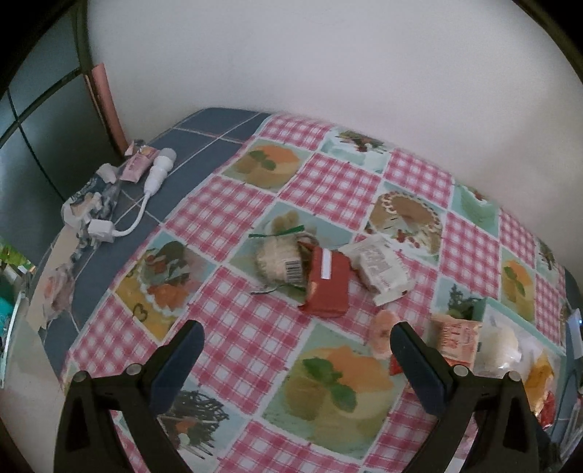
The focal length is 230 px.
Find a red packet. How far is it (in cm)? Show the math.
Pixel: (325, 286)
Edges: (323, 317), (332, 250)
Size in pixels = √((332 − 323)² + (317 − 250)²) = 68 px
Physical size ≈ 6.9 cm
Distance = focal length × physical size ÷ size in pixels = 230 × 6.9 ÷ 68 = 23.3 cm
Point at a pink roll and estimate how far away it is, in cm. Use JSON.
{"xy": [383, 333], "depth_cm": 19.3}
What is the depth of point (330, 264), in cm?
22.4
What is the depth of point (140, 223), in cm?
29.6
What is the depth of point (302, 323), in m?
0.23
